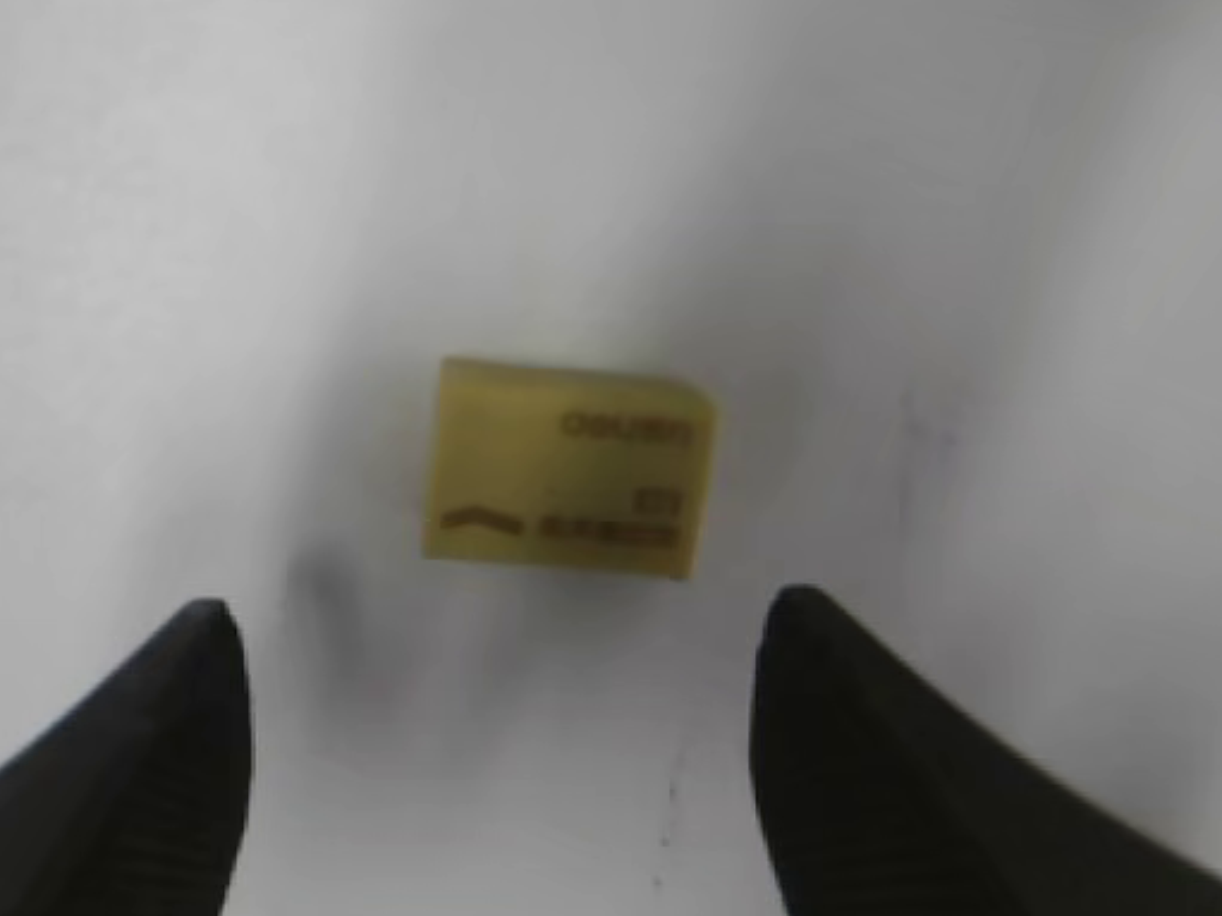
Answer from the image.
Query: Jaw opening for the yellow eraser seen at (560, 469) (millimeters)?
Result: 30 mm
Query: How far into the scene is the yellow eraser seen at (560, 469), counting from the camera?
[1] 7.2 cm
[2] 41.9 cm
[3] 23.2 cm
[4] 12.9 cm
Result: 4
